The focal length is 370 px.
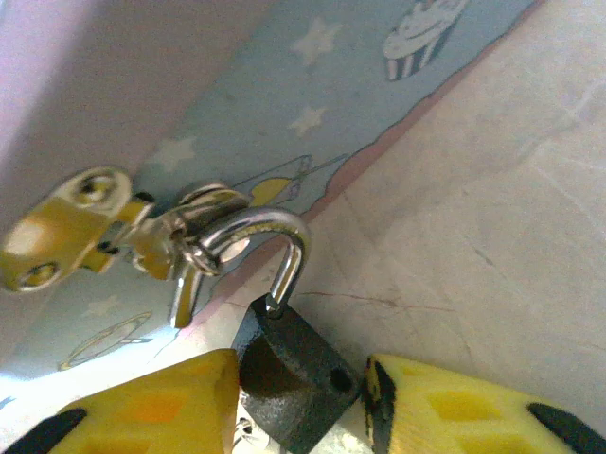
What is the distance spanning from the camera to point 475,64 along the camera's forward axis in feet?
0.26

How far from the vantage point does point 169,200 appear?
0.207 feet

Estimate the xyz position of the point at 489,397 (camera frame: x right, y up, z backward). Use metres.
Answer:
(0.034, -0.031, -0.067)

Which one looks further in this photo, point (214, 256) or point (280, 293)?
point (280, 293)

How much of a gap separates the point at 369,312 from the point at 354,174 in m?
0.03

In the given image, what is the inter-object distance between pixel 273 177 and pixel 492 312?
0.175ft

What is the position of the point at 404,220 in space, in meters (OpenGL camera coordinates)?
(0.025, 0.002, -0.086)

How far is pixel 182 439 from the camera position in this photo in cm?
5.7

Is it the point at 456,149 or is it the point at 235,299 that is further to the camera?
the point at 235,299

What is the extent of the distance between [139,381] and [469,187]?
0.260 feet

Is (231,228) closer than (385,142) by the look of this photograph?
Yes

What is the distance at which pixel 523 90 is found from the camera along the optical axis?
7.5cm

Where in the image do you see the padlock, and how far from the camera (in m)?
(284,350), 0.082 m

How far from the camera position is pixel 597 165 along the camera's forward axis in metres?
0.07

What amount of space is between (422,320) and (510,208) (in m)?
0.03

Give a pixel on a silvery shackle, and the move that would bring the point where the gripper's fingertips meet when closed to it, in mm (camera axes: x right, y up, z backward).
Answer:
[275, 228], offset (-6, 35, 24)

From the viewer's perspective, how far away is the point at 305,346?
84 millimetres

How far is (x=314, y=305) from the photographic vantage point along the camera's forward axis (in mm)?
97

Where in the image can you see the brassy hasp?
[66, 227]

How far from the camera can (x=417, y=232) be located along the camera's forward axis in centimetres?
8.5
